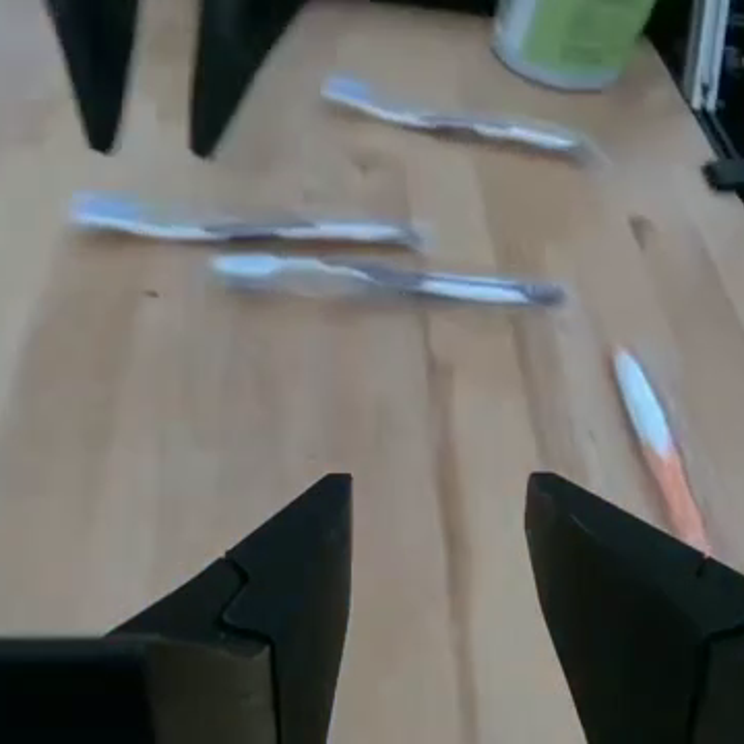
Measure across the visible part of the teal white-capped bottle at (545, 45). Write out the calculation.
Actual size ≈ 10.0 cm
Edges: (494, 45), (633, 45)
Apparent size = 633 − 494 = 139 px
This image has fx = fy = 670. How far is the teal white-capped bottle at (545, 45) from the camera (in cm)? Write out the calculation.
Distance from the camera = focal length × actual size / apparent size = 670 × 10.0 / 139 = 48.2 cm
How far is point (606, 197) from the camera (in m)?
0.428
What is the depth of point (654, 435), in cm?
31.2
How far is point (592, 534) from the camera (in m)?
0.082
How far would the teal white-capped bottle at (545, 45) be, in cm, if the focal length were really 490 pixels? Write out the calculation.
Distance from the camera = focal length × actual size / apparent size = 490 × 10.0 / 139 = 35.3 cm
